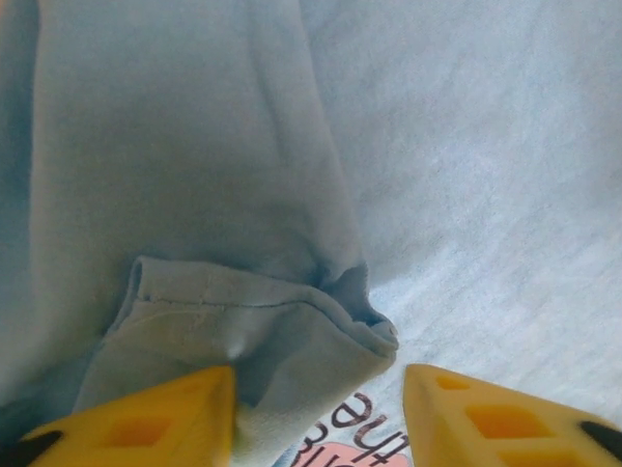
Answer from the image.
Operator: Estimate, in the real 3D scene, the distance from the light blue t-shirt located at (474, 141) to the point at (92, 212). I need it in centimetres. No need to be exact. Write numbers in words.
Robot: ten centimetres
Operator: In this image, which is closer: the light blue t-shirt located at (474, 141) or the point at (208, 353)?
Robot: the point at (208, 353)
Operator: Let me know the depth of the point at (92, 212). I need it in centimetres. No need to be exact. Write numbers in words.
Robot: nine centimetres
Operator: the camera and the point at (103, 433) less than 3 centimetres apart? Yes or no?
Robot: no
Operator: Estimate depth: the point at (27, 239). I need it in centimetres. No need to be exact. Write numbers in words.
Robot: eight centimetres
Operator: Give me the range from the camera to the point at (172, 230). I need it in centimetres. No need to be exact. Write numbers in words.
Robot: nine centimetres
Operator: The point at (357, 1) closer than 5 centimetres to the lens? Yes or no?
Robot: no
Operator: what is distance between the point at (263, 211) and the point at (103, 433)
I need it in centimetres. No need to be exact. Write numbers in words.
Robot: six centimetres
